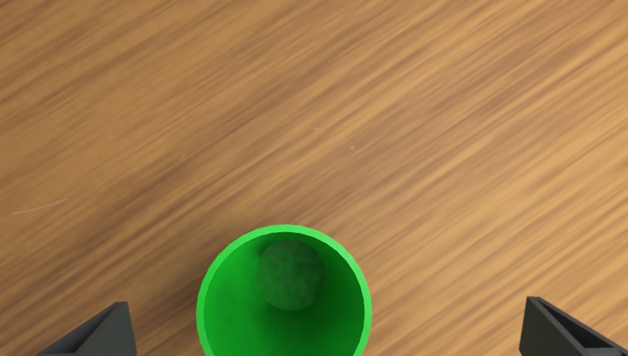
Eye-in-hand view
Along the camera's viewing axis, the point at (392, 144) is 29.5cm out.
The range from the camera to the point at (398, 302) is 28.9cm.
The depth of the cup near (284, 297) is 28.3cm.
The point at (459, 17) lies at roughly 30.2cm from the camera.
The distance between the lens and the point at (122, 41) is 29.4cm.
